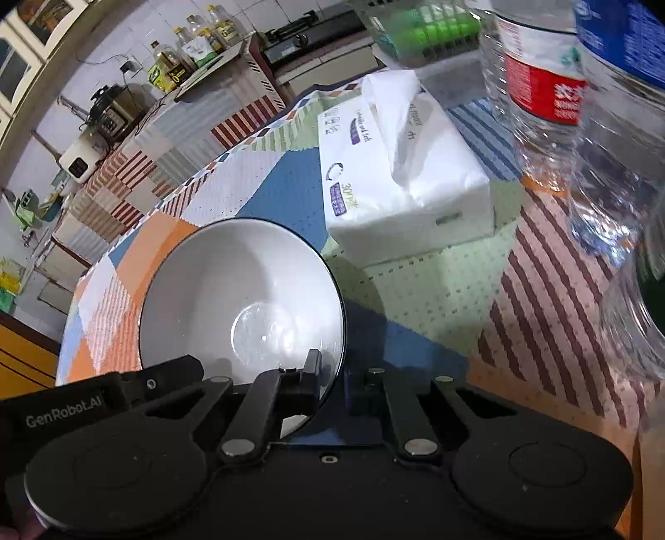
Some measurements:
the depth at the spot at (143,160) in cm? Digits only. 101.8
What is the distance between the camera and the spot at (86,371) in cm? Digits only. 34.5
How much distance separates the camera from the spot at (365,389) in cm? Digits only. 9.5
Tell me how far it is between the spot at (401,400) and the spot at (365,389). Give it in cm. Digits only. 1.8
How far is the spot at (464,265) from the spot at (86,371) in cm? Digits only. 49.1
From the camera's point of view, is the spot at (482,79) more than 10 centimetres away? Yep.
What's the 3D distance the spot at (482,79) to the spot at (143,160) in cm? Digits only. 124.9
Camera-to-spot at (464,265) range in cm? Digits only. 17.3
